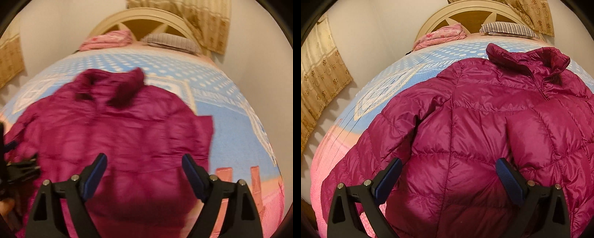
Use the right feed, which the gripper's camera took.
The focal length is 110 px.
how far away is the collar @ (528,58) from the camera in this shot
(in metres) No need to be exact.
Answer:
0.20 metres from the camera.
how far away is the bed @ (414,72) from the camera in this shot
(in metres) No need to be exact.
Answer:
0.37 metres from the camera.
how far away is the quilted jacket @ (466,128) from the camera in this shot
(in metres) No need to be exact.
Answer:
0.12 metres from the camera.
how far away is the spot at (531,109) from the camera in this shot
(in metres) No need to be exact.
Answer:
0.12 metres from the camera.
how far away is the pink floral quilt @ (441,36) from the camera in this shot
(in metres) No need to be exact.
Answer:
0.87 metres from the camera.
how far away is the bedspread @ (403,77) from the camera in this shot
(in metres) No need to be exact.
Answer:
0.38 metres from the camera.
